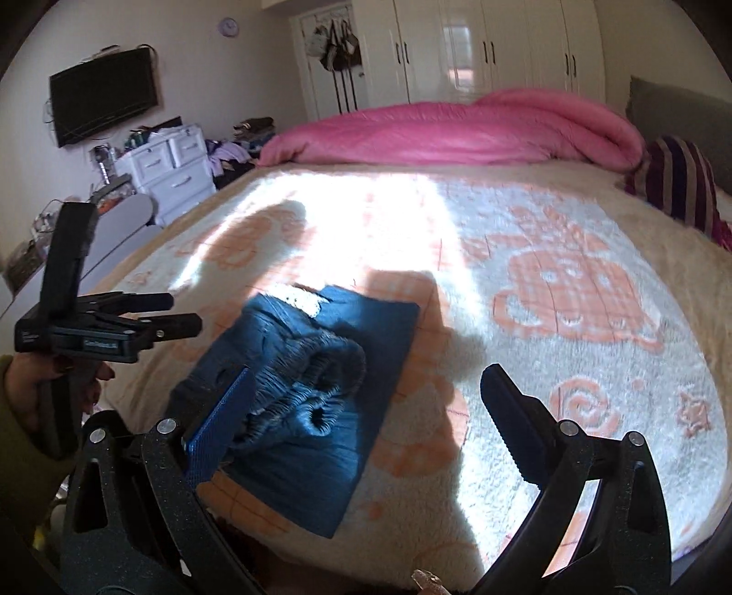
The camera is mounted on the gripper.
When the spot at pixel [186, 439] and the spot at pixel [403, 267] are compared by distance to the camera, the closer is the spot at pixel [186, 439].
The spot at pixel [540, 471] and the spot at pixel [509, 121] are forty-one inches apart.
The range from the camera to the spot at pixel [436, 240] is sixteen inches.
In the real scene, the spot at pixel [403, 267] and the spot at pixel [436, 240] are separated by three inches, point to point.
